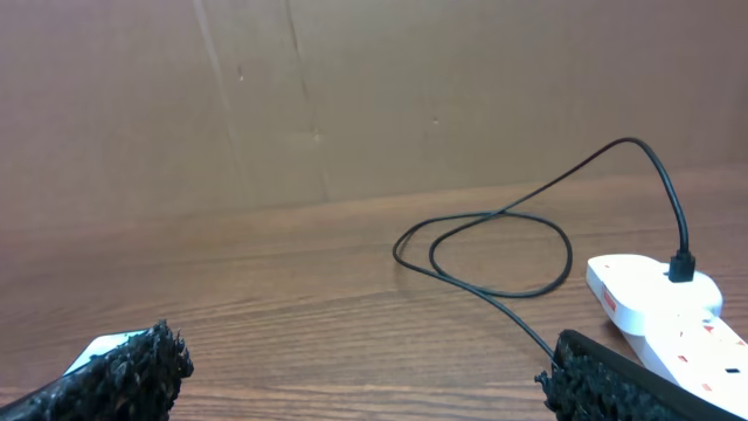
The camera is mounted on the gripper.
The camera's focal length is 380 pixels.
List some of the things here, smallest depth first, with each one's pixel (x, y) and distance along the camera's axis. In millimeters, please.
- white object: [677, 331], 265 mm
- black cable: [683, 263], 278 mm

